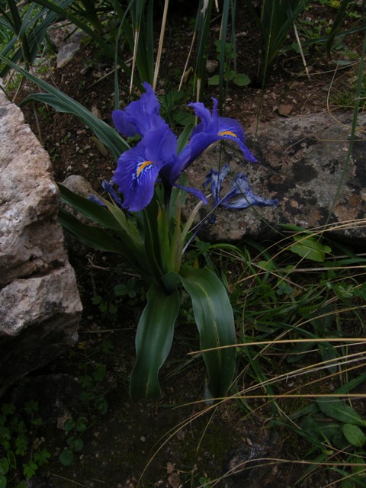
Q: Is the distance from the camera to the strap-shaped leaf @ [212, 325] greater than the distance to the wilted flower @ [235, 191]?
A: No.
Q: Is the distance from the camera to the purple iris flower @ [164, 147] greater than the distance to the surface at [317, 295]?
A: No.
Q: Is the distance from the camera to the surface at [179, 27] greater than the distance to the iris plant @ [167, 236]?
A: Yes.
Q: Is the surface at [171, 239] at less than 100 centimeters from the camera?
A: Yes.
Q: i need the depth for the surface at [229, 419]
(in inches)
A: 22.1
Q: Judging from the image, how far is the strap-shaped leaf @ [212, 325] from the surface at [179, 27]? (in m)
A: 0.401
